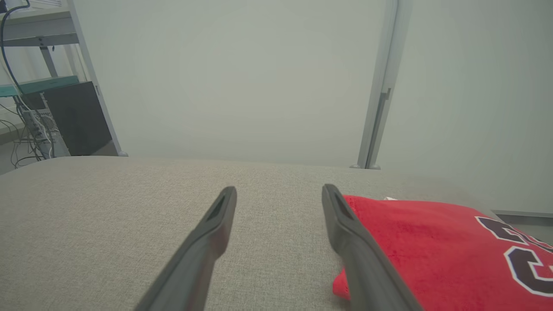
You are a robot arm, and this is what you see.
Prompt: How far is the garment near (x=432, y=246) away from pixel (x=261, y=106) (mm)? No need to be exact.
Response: 616

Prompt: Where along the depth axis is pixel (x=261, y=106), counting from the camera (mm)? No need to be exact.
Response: 705

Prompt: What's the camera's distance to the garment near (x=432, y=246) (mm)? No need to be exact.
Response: 196

